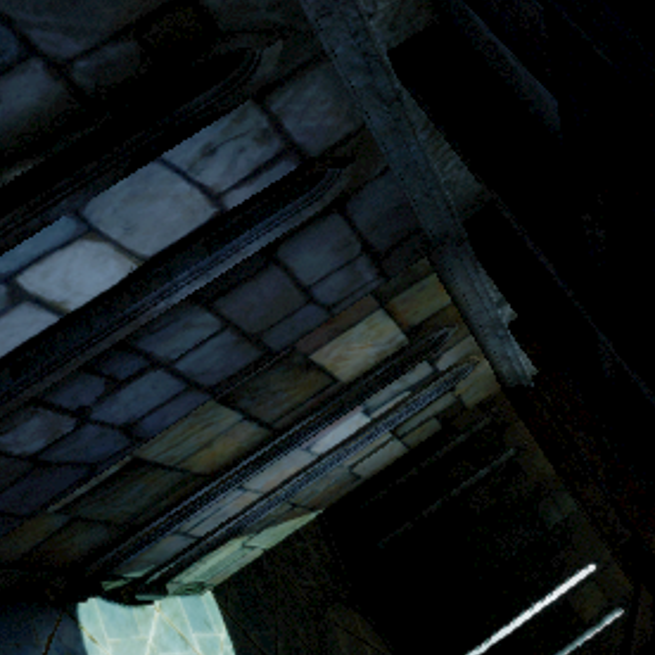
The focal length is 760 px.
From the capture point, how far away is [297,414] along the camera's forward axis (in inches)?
247

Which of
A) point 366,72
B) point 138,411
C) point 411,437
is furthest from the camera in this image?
point 411,437

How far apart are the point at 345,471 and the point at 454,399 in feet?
4.20

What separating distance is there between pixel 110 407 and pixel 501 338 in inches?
134

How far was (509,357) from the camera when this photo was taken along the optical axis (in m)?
7.32

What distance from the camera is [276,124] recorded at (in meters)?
3.56

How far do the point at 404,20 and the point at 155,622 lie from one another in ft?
20.7

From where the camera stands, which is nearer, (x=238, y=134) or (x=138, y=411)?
(x=238, y=134)

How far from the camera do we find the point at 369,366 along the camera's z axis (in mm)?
6198

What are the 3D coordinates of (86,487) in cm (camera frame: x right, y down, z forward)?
(-152, 101, 562)

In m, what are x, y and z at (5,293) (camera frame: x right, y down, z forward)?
(-1.38, -0.19, 3.71)

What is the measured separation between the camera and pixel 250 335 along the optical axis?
4938 mm

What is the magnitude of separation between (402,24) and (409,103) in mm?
488

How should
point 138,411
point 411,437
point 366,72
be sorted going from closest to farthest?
1. point 366,72
2. point 138,411
3. point 411,437

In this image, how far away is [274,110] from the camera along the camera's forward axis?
345cm

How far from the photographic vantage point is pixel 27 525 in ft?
18.5

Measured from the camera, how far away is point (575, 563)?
15142 millimetres

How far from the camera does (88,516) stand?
19.6 feet

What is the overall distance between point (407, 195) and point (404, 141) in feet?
1.86

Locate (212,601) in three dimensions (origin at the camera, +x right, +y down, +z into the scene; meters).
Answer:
(-1.11, 2.83, 8.90)

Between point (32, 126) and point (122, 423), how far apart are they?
8.02 ft
